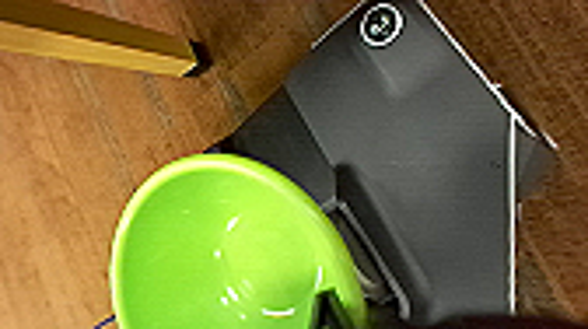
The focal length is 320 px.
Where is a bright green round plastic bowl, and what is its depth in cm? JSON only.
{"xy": [229, 250], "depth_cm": 16.9}
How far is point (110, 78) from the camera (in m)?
1.188
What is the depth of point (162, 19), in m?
1.000
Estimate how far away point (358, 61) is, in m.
0.444
